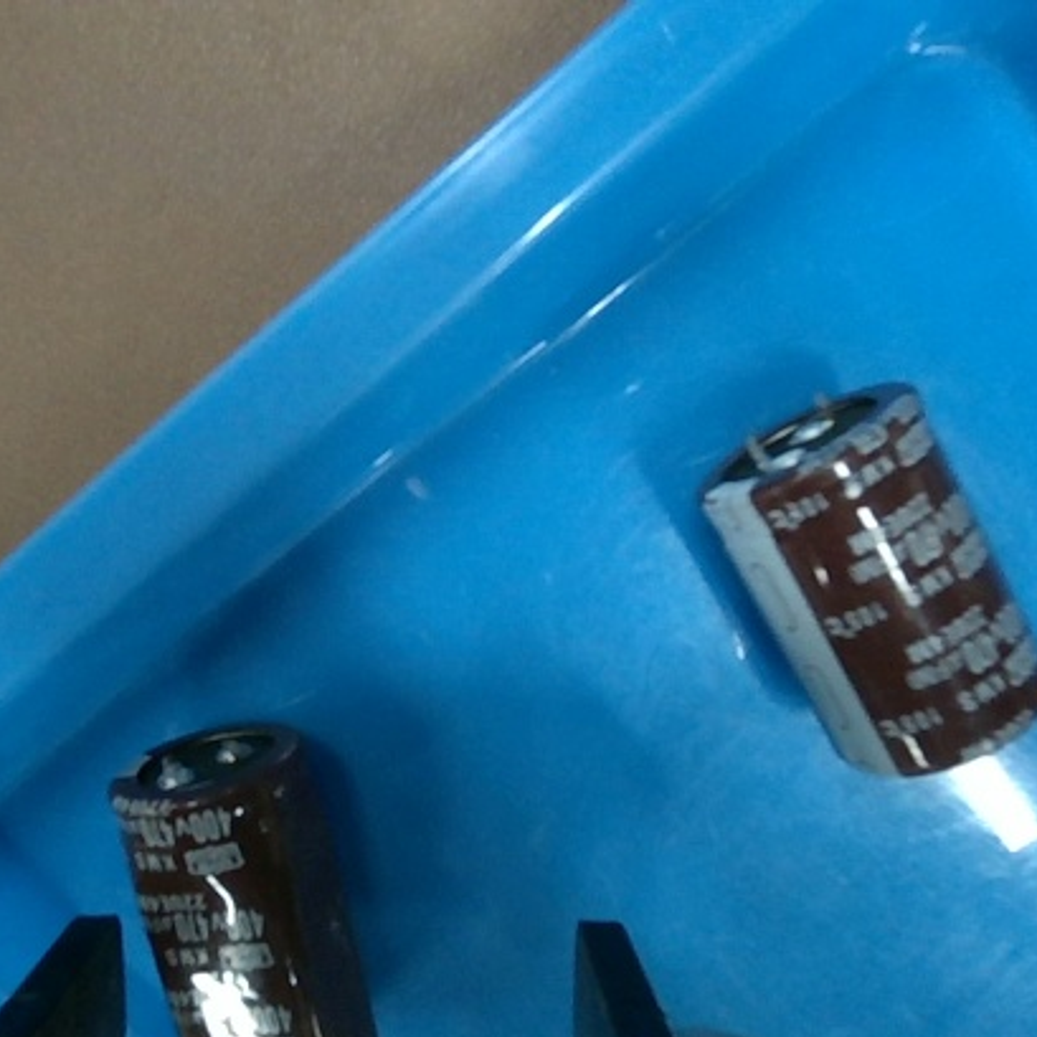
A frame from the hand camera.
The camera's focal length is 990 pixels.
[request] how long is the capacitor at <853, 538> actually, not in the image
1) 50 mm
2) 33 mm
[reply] 1)
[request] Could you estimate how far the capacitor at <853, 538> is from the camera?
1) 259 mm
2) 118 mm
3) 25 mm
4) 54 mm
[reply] 2)
